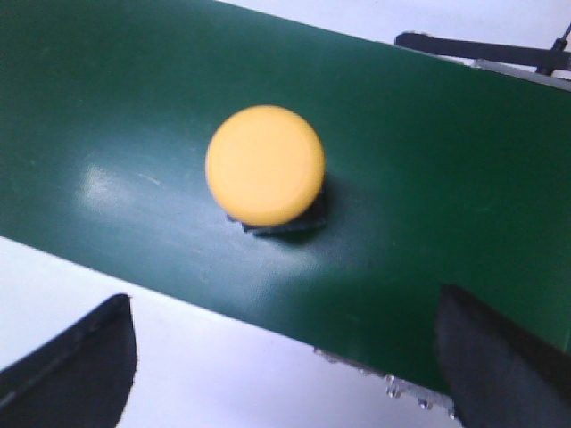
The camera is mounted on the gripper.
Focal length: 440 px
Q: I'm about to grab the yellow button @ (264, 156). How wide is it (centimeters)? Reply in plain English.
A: The width of the yellow button @ (264, 156) is 3.9 cm.
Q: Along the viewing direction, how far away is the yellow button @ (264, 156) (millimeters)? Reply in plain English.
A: The yellow button @ (264, 156) is at a depth of 140 mm.
